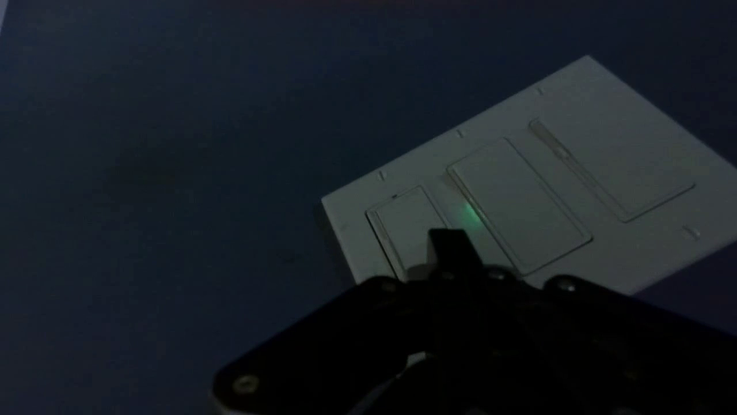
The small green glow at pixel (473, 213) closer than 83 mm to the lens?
No.

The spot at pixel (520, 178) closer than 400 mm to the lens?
Yes.

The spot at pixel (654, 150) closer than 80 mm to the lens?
No.

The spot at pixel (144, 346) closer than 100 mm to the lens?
No.

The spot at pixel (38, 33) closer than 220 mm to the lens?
No.

